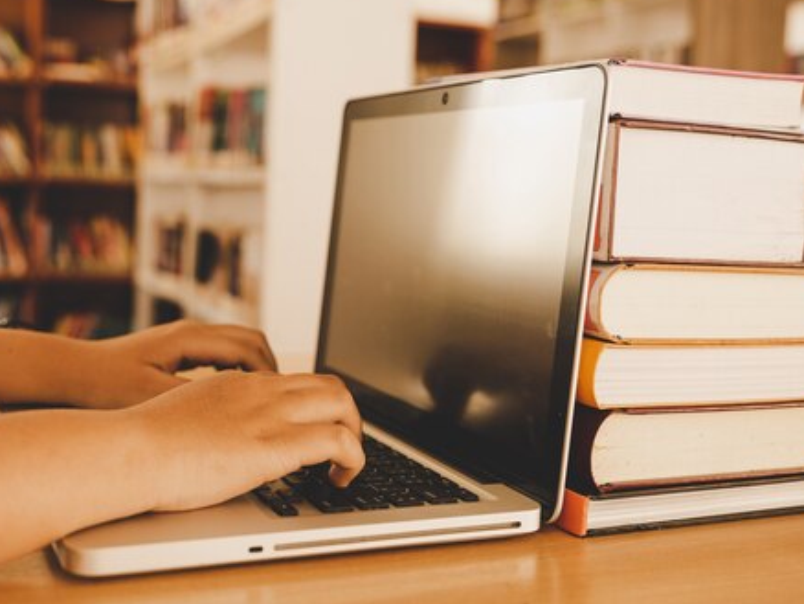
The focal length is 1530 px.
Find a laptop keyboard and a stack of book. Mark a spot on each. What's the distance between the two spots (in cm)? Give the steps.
Laptop keyboard: pixel (366, 487), depth ≈ 71.6 cm
Stack of book: pixel (709, 316), depth ≈ 74.4 cm
Difference in the image plane ≈ 18.5 cm
Depth difference = 74.4 − 71.6 = 2.8 cm
Total distance = √(difference in the image plane² + depth difference²) = √(18.5² + 2.8²) = 18.7 cm
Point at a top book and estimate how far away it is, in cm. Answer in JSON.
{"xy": [705, 94], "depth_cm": 74.7}
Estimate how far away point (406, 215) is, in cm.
87.5
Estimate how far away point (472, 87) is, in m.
0.819
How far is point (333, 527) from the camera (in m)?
0.659
